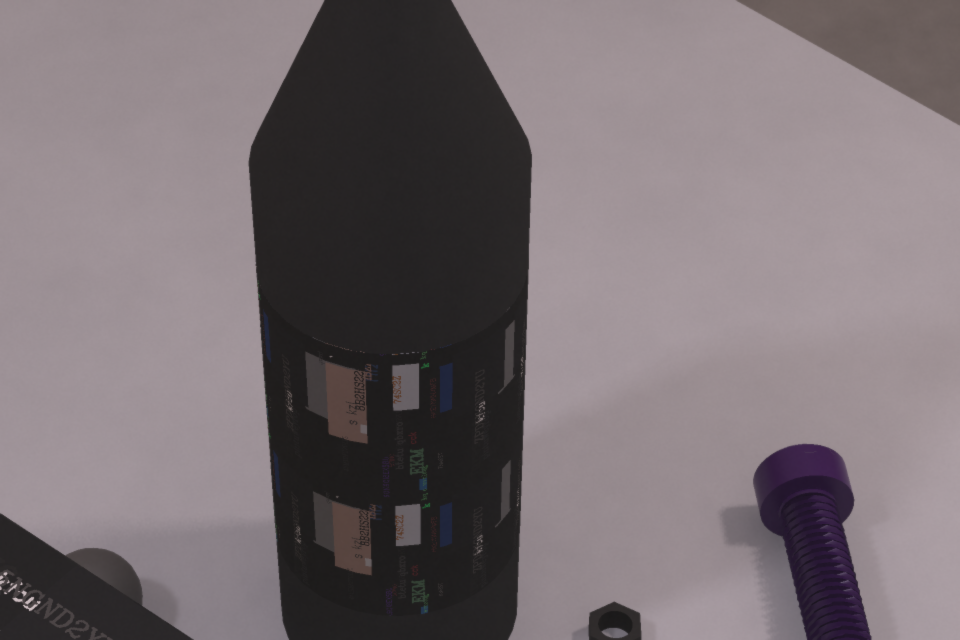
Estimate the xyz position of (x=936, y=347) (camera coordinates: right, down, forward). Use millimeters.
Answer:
(163, 10, 861)

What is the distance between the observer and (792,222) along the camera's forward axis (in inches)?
35.77

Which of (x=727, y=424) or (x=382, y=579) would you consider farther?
(x=727, y=424)

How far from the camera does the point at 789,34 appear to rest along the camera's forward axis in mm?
993

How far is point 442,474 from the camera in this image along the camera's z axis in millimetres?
679

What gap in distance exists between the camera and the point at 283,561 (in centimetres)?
73.6

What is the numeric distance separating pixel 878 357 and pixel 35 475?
0.298m

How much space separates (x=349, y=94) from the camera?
60.4 cm

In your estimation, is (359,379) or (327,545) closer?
(359,379)

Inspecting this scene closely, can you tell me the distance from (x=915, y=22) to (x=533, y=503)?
145.3 cm

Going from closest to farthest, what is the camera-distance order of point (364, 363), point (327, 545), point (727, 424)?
point (364, 363), point (327, 545), point (727, 424)

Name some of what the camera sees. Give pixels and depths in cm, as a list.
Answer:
- nut (614,620): 76.5 cm

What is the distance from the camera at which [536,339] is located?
86.2 centimetres

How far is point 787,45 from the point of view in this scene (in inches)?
38.87

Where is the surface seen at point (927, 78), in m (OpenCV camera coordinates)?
(0.393, -0.212, 2.111)

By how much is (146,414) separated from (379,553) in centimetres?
16.3

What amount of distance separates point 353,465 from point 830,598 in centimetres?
16.7

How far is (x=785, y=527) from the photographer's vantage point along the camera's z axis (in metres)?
0.775
